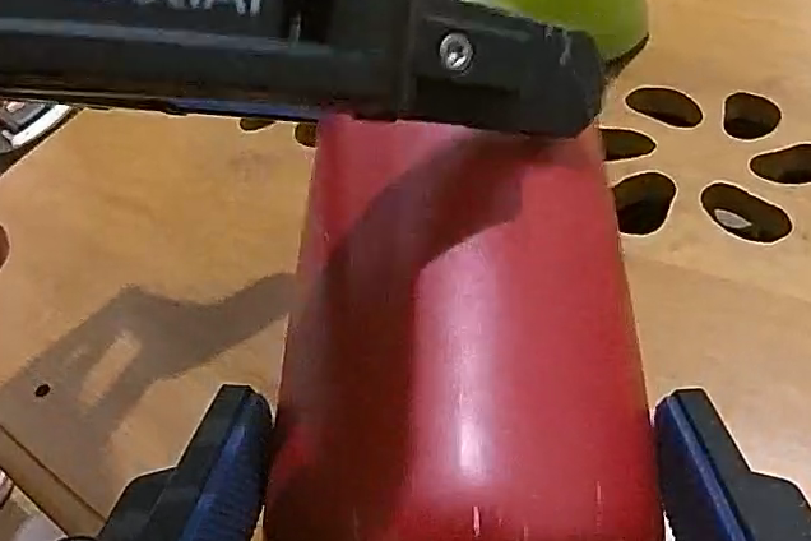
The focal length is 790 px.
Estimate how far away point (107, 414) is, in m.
0.19
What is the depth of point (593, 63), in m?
0.14
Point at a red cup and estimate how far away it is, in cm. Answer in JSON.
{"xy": [460, 482], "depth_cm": 9.4}
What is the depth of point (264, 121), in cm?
28.3
